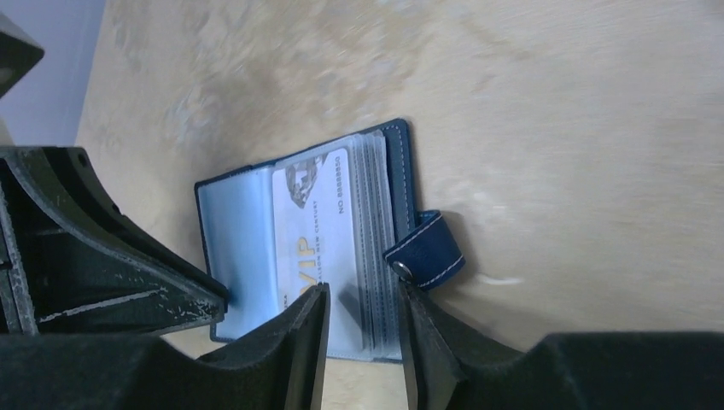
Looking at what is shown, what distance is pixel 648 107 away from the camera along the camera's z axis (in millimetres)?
111

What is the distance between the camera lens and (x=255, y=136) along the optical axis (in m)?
0.223

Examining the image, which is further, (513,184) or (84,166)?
(84,166)

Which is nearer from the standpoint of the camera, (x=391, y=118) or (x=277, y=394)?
(x=277, y=394)

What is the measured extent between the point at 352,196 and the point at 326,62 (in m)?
0.078

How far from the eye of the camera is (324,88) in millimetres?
191

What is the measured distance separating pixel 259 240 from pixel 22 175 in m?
0.104

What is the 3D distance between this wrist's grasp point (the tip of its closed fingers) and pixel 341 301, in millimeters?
22

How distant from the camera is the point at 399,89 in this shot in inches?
6.45

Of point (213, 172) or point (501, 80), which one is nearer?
point (501, 80)

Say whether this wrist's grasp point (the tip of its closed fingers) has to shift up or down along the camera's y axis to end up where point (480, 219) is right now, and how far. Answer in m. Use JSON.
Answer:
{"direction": "up", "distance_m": 0.023}

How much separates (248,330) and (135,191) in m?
0.194

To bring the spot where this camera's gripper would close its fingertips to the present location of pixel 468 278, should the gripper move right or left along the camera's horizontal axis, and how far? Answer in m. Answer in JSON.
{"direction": "right", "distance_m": 0.040}

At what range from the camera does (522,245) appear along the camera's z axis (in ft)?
0.431

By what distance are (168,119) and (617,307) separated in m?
0.310

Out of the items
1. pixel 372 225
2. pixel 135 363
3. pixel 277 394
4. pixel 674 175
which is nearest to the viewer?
pixel 135 363

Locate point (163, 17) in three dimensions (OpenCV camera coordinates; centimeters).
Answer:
(-16.9, -15.9, 30.2)

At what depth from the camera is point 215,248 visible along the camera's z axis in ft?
0.762

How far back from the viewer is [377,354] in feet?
0.504

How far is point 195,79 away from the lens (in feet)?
0.878

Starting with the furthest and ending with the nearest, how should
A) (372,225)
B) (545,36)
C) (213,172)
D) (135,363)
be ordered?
(213,172) → (372,225) → (545,36) → (135,363)

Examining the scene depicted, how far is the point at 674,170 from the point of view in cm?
10.7

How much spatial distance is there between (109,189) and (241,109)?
21.2cm

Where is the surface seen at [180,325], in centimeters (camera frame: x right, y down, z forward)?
(-10.1, 6.2, 19.8)

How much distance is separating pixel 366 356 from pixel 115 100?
35.6cm

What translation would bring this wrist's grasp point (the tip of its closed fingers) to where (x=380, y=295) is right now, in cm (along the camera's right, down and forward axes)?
(0.7, 0.9, 0.6)

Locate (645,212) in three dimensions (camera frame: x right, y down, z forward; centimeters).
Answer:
(8.4, 0.1, 11.1)
